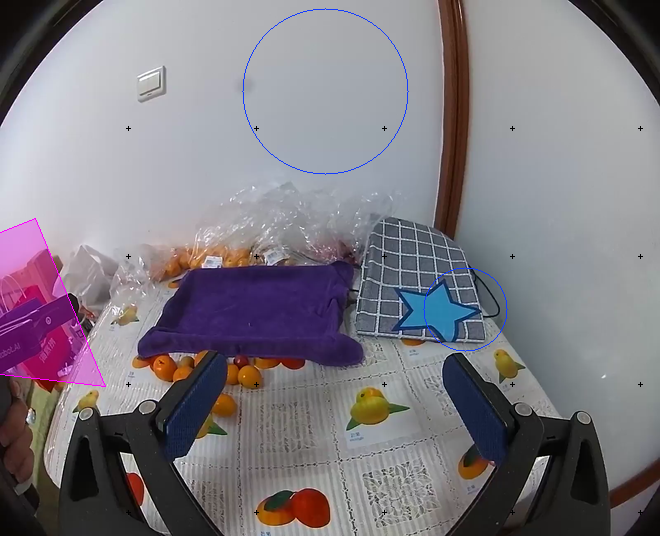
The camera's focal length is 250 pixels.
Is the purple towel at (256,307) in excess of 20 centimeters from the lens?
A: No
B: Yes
B
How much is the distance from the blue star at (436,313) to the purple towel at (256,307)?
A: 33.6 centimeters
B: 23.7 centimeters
A
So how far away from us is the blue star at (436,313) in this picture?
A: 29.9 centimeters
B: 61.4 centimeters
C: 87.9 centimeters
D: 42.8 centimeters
D
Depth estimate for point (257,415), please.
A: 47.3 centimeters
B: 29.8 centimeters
B
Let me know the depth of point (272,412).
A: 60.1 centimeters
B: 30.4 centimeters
B
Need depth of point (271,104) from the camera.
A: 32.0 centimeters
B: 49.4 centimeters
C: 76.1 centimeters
B
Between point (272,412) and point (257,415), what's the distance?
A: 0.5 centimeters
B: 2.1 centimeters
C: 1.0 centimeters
B
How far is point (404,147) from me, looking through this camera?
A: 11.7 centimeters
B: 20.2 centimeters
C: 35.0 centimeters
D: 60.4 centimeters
D
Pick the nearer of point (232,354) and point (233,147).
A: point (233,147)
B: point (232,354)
B
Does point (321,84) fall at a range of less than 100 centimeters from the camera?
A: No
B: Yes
B
